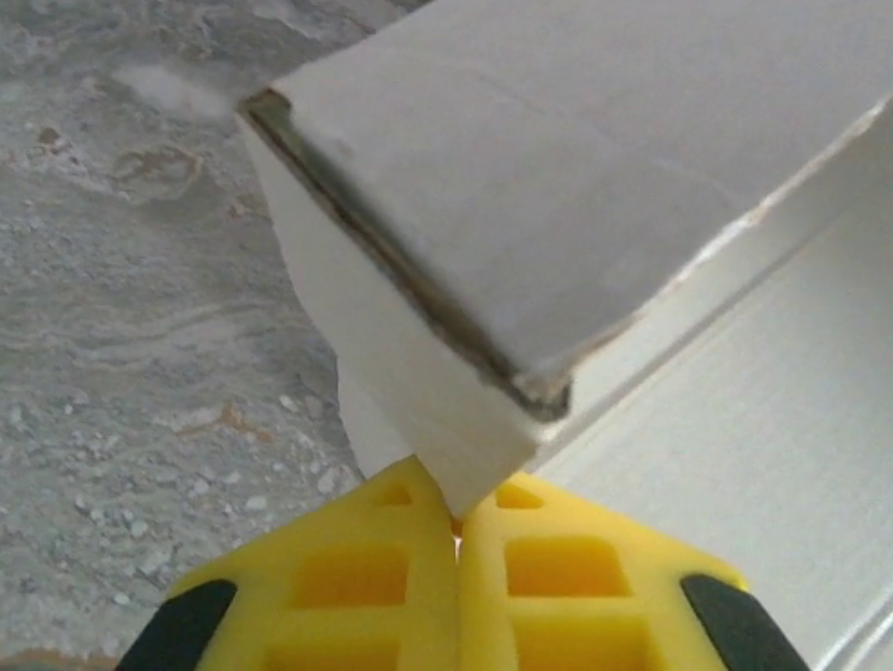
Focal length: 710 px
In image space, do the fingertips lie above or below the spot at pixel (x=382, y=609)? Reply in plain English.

In the photo, the fingertips are above the spot at pixel (x=382, y=609).

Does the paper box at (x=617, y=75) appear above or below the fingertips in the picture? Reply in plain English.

In the picture, the paper box at (x=617, y=75) is above the fingertips.

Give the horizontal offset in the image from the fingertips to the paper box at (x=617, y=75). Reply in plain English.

Looks like 0.015 m to the right.

